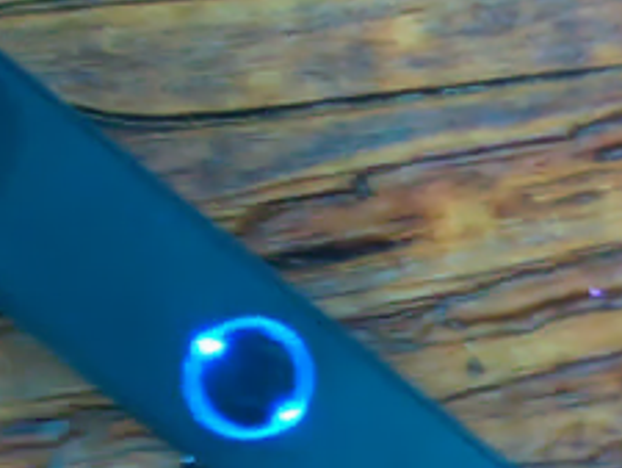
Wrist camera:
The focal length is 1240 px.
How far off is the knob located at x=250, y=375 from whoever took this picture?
Looks like 36 cm.
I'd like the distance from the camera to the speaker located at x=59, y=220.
About 35 cm from the camera.
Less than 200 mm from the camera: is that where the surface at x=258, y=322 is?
No
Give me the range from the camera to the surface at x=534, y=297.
It's roughly 44 cm from the lens.
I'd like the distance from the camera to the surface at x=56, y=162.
It's roughly 35 cm from the lens.
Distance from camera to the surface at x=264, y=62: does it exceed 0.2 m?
Yes
